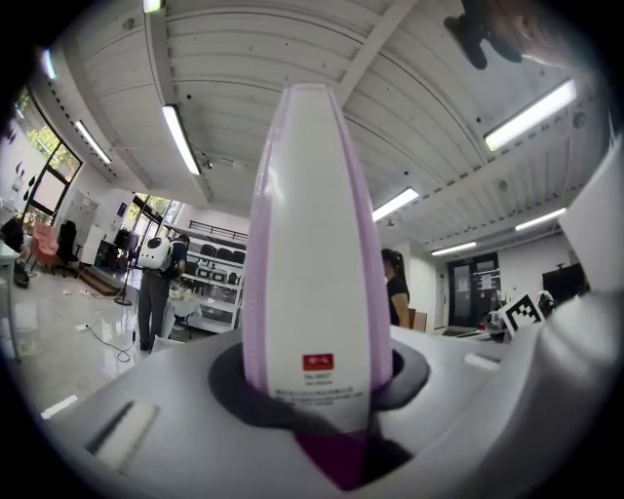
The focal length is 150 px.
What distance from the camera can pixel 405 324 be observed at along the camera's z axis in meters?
0.933

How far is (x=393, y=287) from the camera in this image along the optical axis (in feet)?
3.533

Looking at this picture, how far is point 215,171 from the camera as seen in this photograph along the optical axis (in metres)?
2.204

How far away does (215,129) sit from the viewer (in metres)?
1.408

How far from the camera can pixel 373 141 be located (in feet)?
4.766

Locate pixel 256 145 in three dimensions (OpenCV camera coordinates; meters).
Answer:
(-0.792, -1.403, 1.707)

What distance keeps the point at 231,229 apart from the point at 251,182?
20.089 ft

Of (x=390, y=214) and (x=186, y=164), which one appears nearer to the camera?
(x=186, y=164)

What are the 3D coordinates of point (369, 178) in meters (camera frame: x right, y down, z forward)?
(0.826, -1.049, 2.045)

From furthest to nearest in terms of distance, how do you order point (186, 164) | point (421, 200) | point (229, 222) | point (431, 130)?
point (229, 222)
point (421, 200)
point (186, 164)
point (431, 130)

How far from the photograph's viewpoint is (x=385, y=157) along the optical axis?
162.3cm

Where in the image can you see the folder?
(312, 233)

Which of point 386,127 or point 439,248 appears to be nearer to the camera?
point 386,127

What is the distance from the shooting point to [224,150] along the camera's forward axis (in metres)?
1.771

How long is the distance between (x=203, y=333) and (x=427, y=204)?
15.137 ft

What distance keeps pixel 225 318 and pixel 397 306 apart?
11.408ft

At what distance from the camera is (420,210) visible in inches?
91.96

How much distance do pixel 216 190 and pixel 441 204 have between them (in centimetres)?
446.8
